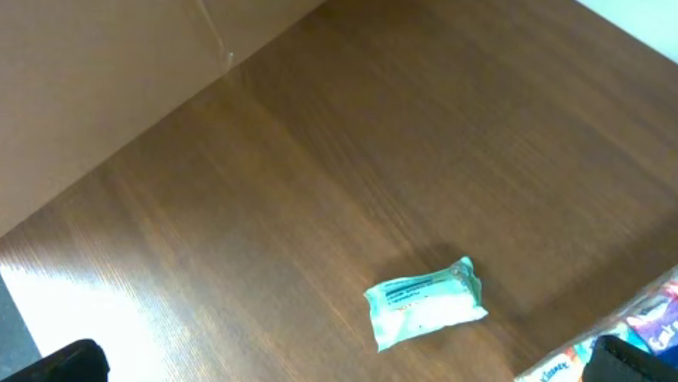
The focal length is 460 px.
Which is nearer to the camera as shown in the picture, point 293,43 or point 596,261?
point 596,261

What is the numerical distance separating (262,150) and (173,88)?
149 mm

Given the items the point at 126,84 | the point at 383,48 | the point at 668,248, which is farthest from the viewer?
the point at 383,48

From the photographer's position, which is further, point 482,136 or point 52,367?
point 482,136

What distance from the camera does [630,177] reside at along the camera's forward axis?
507 millimetres

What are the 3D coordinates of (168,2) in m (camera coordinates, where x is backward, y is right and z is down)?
(-0.537, -0.193, -0.215)

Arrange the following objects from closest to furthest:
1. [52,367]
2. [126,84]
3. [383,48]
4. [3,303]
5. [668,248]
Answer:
[52,367] < [668,248] < [126,84] < [383,48] < [3,303]

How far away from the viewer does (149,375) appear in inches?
19.69

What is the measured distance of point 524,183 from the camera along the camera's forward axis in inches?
20.62

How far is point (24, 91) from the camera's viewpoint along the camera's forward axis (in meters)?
0.503

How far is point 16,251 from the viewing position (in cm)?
59.3

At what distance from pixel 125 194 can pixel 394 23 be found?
1.417 ft

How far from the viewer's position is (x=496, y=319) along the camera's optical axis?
0.467 meters

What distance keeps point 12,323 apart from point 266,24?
1395 millimetres

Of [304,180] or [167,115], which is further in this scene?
[167,115]

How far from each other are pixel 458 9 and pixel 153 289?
0.546 metres

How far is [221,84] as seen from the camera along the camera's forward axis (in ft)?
2.148

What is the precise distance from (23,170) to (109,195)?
3.76 inches

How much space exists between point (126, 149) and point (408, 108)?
14.99 inches

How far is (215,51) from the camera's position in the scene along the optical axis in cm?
62.6

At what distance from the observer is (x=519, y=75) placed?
0.586 metres

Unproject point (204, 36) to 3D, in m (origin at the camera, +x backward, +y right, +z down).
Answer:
(-0.599, -0.171, -0.197)

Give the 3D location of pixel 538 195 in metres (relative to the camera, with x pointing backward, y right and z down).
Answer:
(-0.515, 0.230, 0.006)
